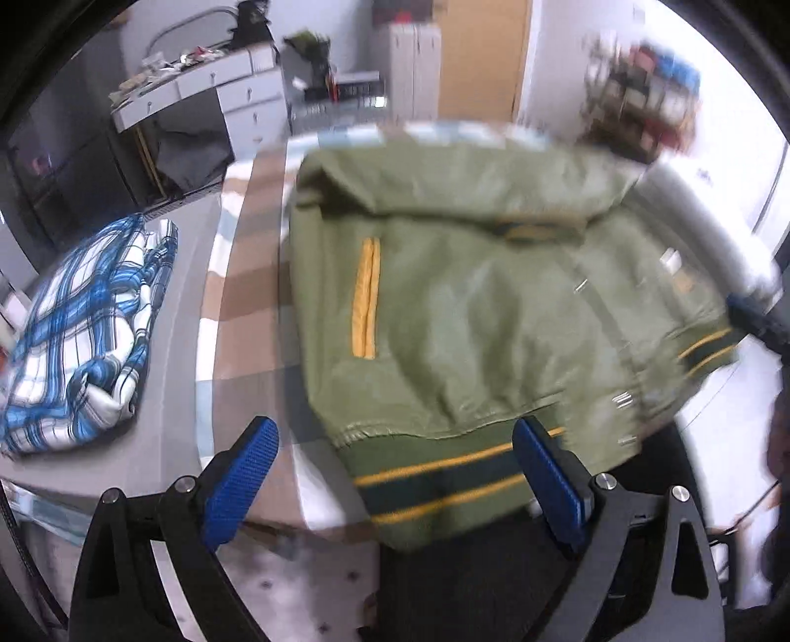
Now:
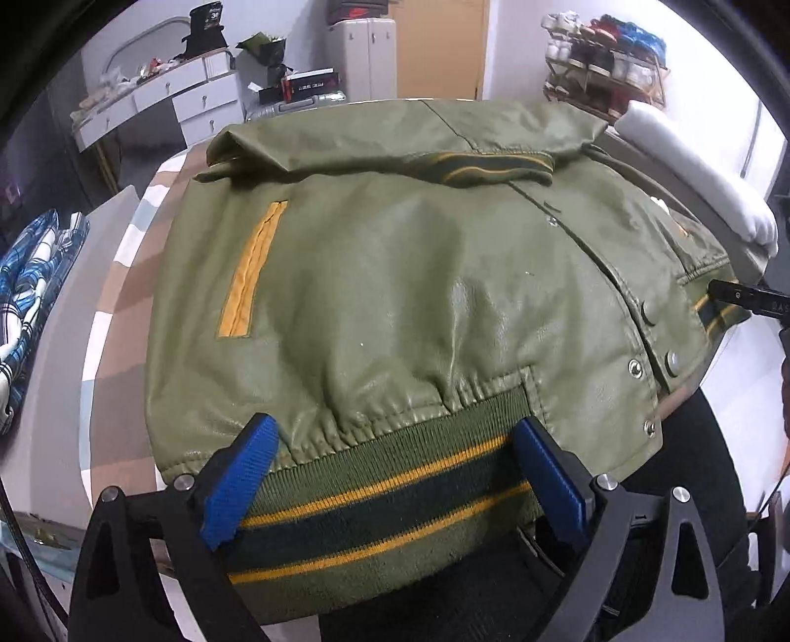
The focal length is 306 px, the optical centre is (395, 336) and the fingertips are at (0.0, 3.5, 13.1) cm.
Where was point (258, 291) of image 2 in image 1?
[377, 323]
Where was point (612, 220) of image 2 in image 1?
[627, 281]
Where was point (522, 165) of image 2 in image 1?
[561, 224]
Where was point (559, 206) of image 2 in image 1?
[588, 267]
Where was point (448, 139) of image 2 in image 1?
[503, 192]
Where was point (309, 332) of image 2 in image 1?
[421, 363]
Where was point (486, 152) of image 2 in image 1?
[534, 211]
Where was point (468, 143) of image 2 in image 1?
[519, 199]
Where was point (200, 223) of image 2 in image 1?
[313, 254]
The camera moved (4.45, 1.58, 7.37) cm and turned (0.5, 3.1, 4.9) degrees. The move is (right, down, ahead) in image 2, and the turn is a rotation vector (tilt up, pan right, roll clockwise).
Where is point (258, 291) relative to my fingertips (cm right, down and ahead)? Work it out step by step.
In image 1: (377, 323)
Lens distortion: too large to triangulate
Depth ≈ 15.3 cm
Right of the camera ≈ -7.5 cm
Down from the camera ≈ -2.5 cm
Offset = (right, down, depth) - fingertips = (-7.5, -2.5, 15.3) - (0.0, 3.5, 13.1) = (-7.5, -6.0, 2.2) cm
Is that point where the fingertips would close? no
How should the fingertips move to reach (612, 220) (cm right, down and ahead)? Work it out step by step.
In image 1: (627, 281)
Lens distortion: too large to triangulate
Depth ≈ 20.6 cm
Right of the camera ≈ 19.3 cm
Down from the camera ≈ -10.3 cm
Offset = (right, down, depth) - fingertips = (19.3, -10.3, 20.6) - (0.0, 3.5, 13.1) = (19.3, -13.8, 7.5) cm
Is that point where the fingertips would close? no
